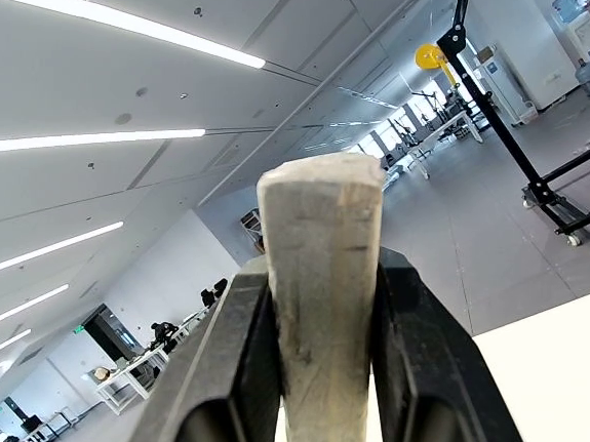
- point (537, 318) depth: 376 mm
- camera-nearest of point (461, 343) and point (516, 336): point (461, 343)
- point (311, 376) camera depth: 74 mm
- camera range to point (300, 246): 64 mm
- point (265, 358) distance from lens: 65 mm
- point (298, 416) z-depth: 78 mm
